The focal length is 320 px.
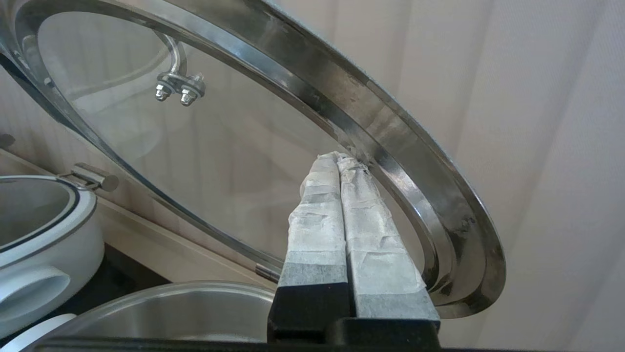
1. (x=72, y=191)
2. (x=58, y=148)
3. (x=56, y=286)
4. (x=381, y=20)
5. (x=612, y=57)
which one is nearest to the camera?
(x=612, y=57)

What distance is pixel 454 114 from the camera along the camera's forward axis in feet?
1.019

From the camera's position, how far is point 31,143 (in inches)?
32.81

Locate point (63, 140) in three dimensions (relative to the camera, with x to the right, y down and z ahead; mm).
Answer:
(-604, -94, 738)

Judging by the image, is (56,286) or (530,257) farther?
(56,286)

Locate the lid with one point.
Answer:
(390, 146)

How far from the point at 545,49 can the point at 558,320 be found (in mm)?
273

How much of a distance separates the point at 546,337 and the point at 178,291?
406mm

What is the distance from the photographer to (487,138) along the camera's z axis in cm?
30.4

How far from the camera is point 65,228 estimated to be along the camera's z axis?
0.455 meters

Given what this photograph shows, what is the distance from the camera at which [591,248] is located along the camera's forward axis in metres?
0.290

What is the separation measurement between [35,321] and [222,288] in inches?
11.93

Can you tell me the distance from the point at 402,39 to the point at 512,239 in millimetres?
237

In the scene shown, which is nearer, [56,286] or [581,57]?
[581,57]

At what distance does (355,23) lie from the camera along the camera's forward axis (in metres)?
0.329

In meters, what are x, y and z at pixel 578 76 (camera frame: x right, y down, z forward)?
(0.225, -0.088, 0.258)

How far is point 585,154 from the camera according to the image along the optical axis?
27.2 centimetres

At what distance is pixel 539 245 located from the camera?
12.23 inches
